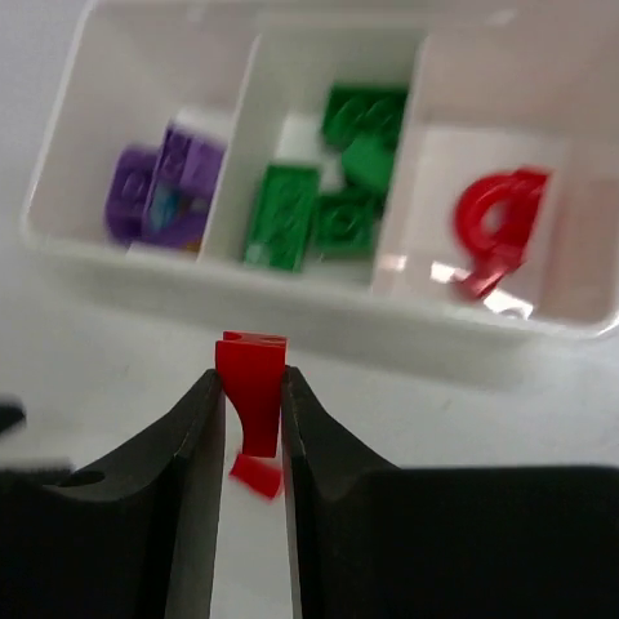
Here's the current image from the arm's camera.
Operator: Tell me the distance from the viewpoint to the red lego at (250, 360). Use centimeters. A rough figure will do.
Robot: 14 centimeters
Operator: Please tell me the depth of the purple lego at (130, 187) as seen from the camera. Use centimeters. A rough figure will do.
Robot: 30 centimeters
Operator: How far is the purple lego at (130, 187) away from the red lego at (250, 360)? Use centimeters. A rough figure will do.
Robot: 20 centimeters
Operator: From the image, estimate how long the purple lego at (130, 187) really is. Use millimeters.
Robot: 60 millimeters
